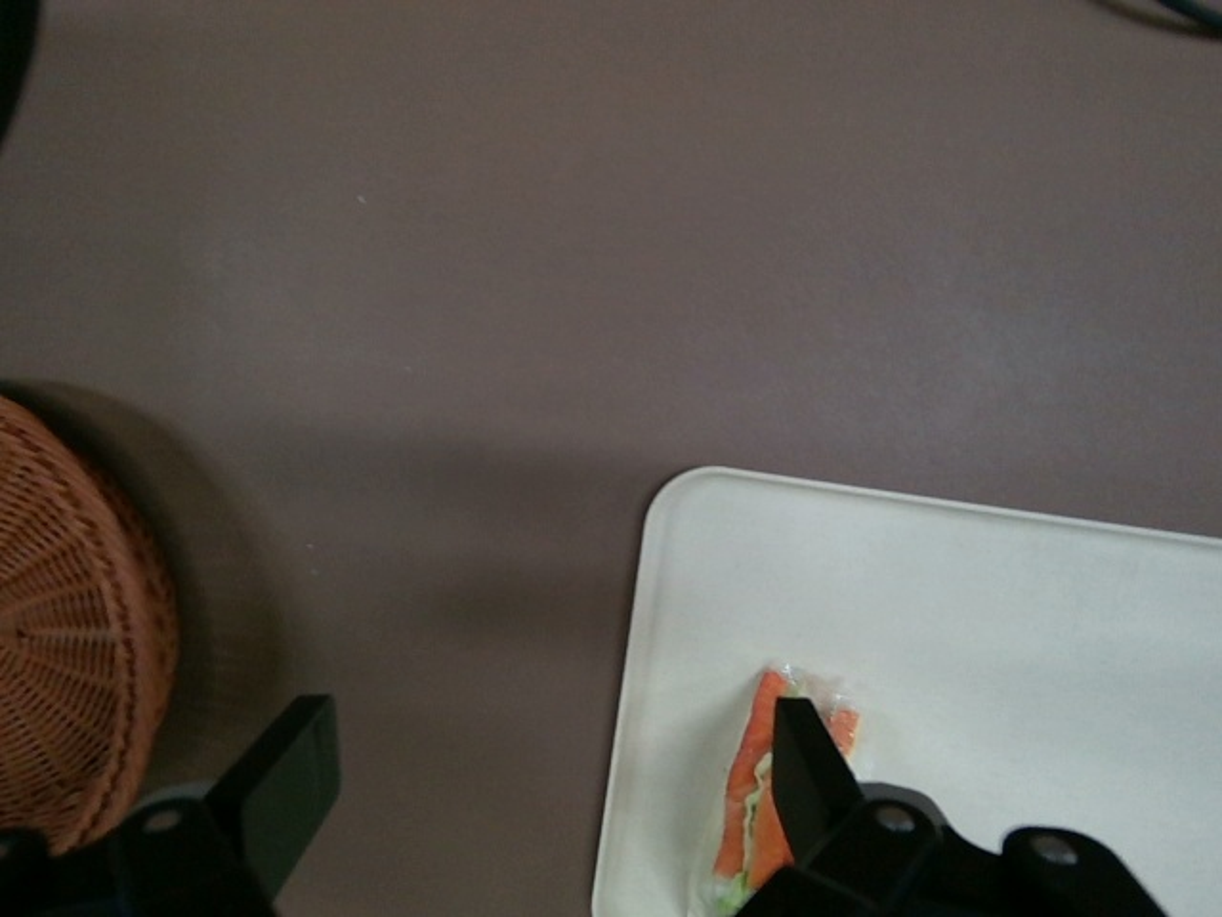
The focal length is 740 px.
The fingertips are 21.2 centimetres off the tabletop.
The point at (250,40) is 0.0 centimetres above the tabletop.
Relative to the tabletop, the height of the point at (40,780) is 1.7 centimetres.
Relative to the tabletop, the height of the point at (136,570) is 5.5 centimetres.
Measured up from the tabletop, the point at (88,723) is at 1.6 centimetres.
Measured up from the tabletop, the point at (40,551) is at 1.8 centimetres.
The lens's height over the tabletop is 36.8 centimetres.
